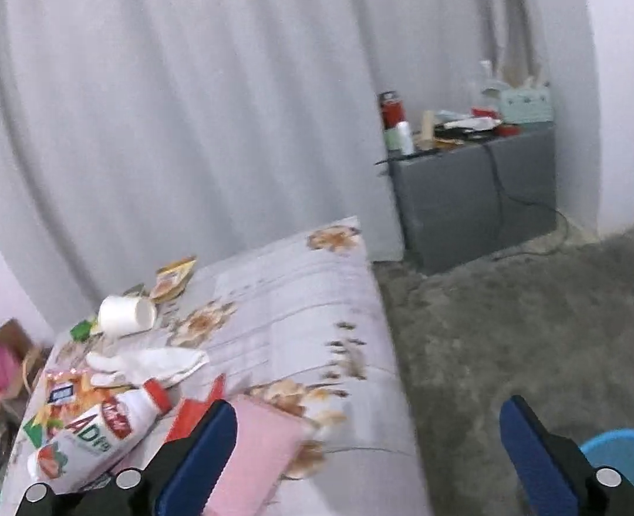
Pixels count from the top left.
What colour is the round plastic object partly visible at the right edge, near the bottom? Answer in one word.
Blue
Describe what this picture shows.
A gripper's two blue-padded jaws reach into a room where a surface with a floral cover holds a bottle, packets and cloths, with a pale curtain and a cluttered grey cabinet behind.
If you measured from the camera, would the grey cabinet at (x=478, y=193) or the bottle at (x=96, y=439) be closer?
the bottle
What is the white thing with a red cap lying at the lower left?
A plastic bottle
